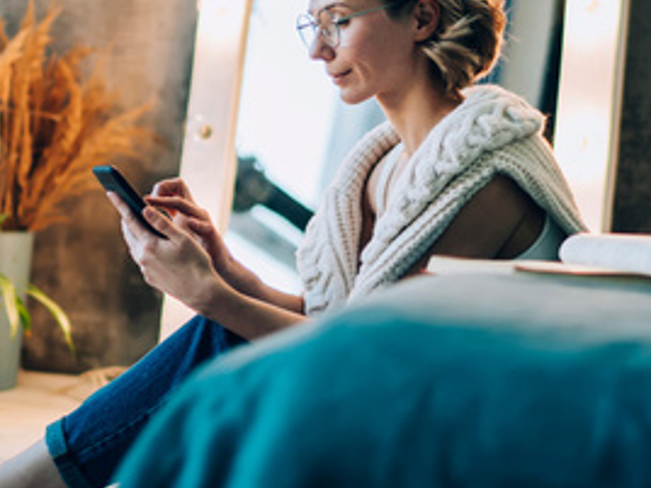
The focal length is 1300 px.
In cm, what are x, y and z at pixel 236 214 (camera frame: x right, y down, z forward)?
(-22, -7, 320)

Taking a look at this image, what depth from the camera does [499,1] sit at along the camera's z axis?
1.93m

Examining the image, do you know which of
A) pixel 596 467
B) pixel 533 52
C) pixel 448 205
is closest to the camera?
pixel 596 467

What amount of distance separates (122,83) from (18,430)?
107 centimetres

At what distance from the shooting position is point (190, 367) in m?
1.82

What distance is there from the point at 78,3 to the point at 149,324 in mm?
933

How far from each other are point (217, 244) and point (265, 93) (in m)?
1.29

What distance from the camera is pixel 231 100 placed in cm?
323

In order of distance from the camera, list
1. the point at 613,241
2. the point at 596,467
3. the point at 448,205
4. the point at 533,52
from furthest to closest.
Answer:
1. the point at 533,52
2. the point at 448,205
3. the point at 613,241
4. the point at 596,467

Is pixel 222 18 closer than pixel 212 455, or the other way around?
pixel 212 455

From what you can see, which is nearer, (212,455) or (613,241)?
(212,455)

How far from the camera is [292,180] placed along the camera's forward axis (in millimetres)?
3105

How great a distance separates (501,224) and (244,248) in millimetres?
1519

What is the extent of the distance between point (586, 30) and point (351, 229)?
44.5 inches

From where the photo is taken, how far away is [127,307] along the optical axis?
143 inches

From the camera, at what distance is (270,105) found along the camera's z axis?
3.17m

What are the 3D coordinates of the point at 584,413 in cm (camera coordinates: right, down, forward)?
(16, 11, 82)

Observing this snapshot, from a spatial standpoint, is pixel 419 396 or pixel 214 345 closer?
pixel 419 396

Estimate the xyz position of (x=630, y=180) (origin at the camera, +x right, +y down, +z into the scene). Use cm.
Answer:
(73, -15, 313)

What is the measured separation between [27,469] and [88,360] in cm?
183

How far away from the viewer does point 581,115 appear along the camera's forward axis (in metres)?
2.86

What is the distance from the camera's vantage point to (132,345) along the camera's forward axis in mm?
3638

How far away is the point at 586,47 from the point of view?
287 cm
